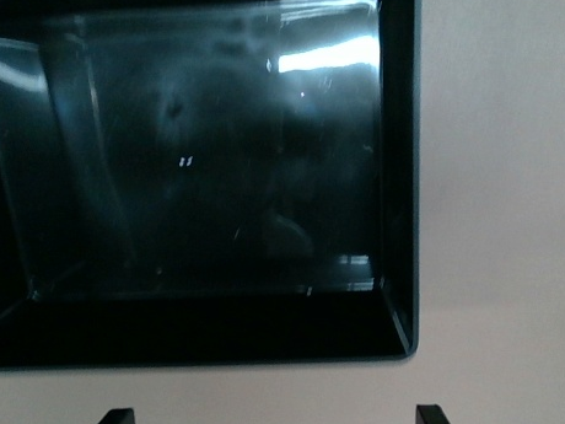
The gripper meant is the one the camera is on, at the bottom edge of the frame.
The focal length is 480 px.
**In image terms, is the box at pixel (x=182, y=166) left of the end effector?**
yep

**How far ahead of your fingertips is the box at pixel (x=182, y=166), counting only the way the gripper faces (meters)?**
0.225 m

